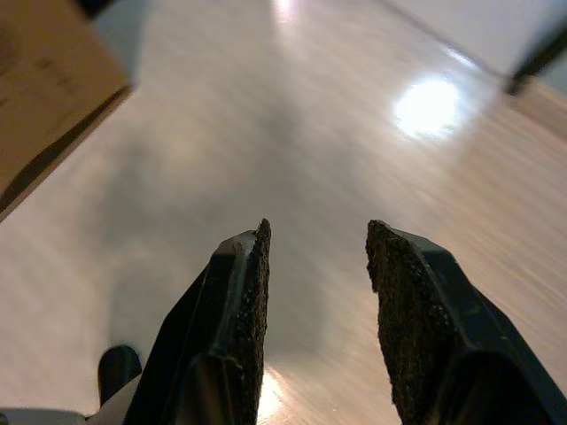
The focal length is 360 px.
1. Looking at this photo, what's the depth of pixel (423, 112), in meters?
0.713
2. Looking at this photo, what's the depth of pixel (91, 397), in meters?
0.574
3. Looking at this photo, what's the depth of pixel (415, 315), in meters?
0.072
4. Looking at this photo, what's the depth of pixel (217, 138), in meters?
0.770
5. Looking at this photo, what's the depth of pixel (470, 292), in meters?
0.066
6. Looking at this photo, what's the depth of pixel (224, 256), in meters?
0.079
